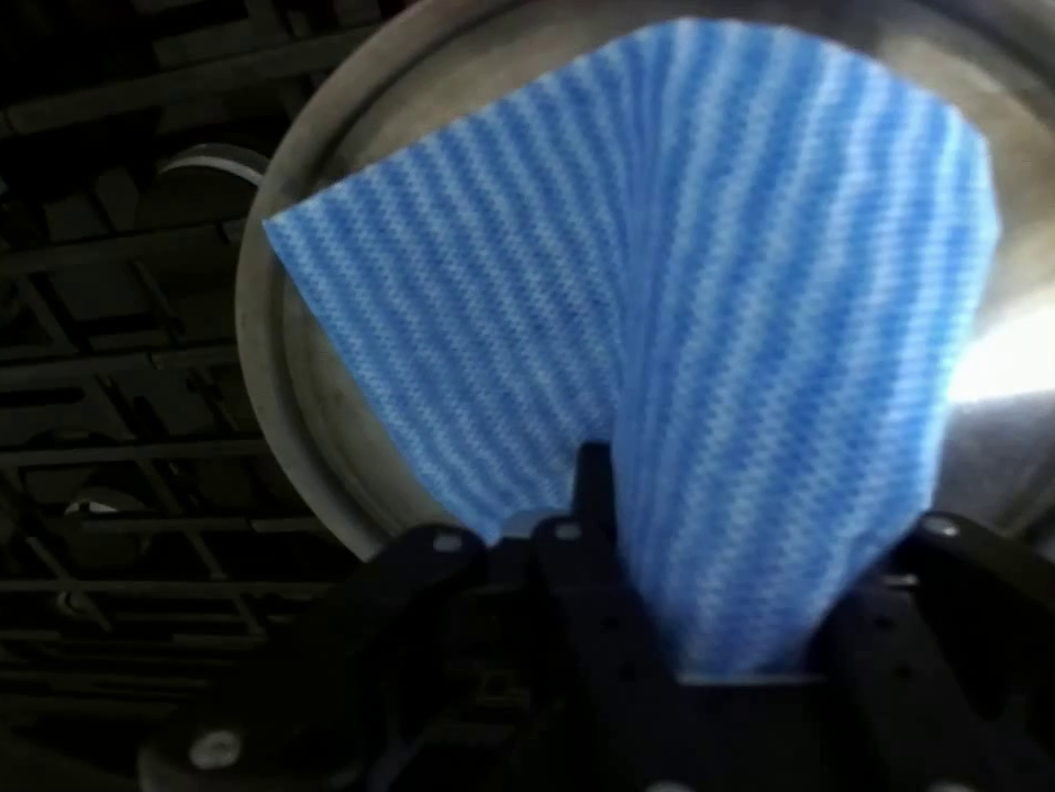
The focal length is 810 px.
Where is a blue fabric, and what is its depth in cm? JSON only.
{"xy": [698, 320], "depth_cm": 12.0}
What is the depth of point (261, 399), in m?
0.193
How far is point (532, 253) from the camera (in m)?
0.151
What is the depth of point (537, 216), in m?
0.147
